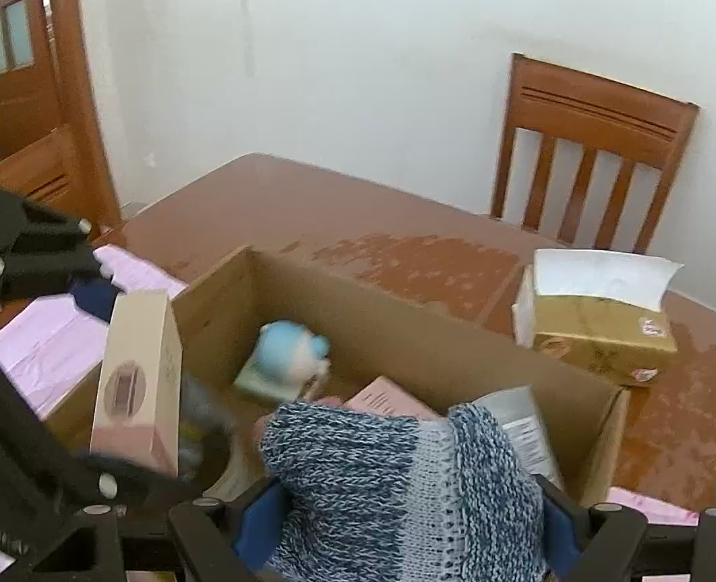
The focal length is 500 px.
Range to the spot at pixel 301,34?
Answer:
Roughly 122.0 centimeters from the viewpoint.
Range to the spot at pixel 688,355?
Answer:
Roughly 43.4 centimeters from the viewpoint.
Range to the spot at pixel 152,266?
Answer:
Roughly 54.3 centimeters from the viewpoint.
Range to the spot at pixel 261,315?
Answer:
Roughly 41.8 centimeters from the viewpoint.
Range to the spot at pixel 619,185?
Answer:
Roughly 92.8 centimeters from the viewpoint.
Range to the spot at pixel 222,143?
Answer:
Roughly 160.4 centimeters from the viewpoint.
